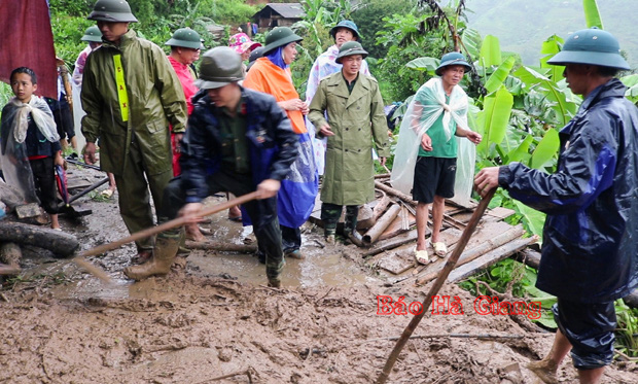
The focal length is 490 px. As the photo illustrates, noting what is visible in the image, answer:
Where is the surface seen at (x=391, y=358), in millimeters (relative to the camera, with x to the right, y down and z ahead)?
(436, 1003, 2924)

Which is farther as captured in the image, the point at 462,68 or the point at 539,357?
the point at 462,68

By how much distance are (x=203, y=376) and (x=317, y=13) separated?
18.0 m

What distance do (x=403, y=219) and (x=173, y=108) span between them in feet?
9.76

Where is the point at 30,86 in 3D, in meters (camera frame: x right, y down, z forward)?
(-2.99, -1.09, 5.03)

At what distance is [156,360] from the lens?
10.3 ft

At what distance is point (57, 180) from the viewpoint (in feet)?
19.4

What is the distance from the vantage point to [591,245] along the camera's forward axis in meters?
2.65

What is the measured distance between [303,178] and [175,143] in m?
1.27

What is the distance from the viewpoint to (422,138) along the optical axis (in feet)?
15.8

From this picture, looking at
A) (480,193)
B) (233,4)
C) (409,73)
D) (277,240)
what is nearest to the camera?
(480,193)

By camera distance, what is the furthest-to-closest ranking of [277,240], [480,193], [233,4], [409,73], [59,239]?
[233,4]
[409,73]
[59,239]
[277,240]
[480,193]

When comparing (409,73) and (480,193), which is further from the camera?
(409,73)

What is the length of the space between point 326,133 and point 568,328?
3.02 m

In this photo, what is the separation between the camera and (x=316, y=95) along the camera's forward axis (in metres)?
5.32

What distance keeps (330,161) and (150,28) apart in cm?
1579

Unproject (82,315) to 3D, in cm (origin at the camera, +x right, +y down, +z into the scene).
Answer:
(-180, 94, 370)

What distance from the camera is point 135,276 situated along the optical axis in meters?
4.21

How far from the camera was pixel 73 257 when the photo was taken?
486cm

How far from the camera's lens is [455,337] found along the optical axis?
11.8 ft

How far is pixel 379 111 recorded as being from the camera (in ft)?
17.9

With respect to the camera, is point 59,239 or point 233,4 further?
point 233,4

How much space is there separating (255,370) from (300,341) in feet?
1.80
